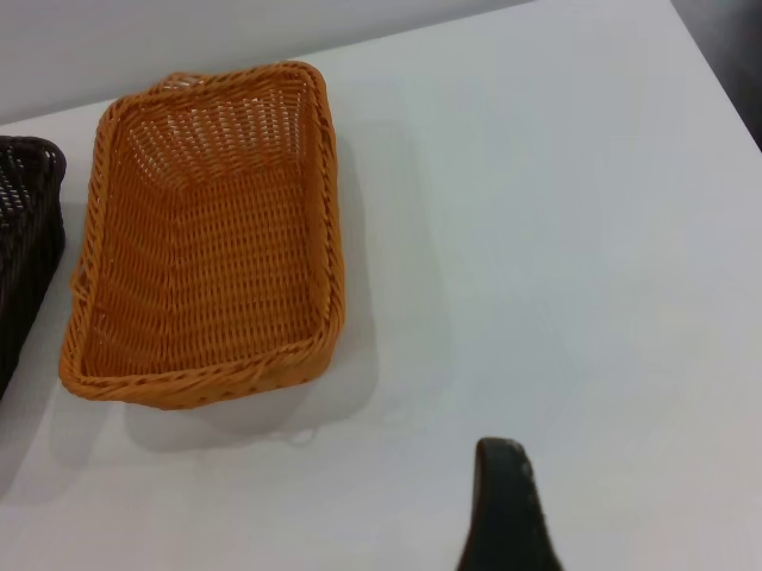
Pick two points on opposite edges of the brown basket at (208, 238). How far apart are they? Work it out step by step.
True span: about 18.8 cm
Edges: (83, 244), (340, 229)
Span in pixels = sqrt((340 - 83)^2 + (244 - 229)^2) = 257 px
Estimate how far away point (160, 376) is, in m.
0.456
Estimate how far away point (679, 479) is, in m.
0.437
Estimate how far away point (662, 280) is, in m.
0.504
